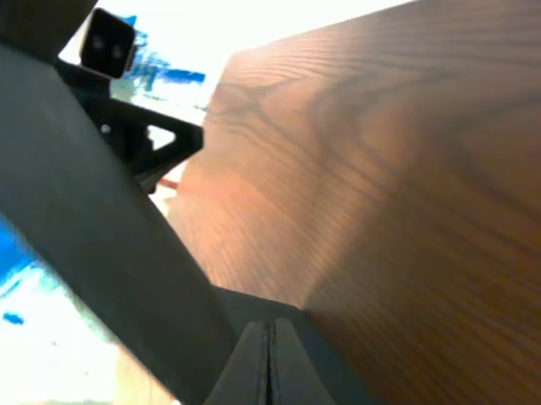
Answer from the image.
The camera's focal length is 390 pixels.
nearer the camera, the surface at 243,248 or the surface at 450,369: the surface at 450,369
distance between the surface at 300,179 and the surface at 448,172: 18 centimetres
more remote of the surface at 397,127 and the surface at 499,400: the surface at 397,127
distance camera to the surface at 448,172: 23 centimetres
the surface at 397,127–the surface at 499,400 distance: 18 centimetres
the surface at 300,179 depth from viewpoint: 39 centimetres
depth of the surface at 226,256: 51 centimetres
